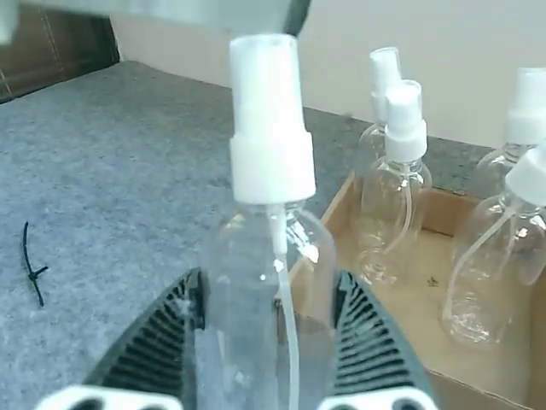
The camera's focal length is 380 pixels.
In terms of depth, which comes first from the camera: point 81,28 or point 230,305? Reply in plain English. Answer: Point 230,305 is closer to the camera.
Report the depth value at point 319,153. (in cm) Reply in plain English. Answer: It's roughly 43.1cm from the lens.
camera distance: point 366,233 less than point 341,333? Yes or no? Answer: No.
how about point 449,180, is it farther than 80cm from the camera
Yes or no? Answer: No.
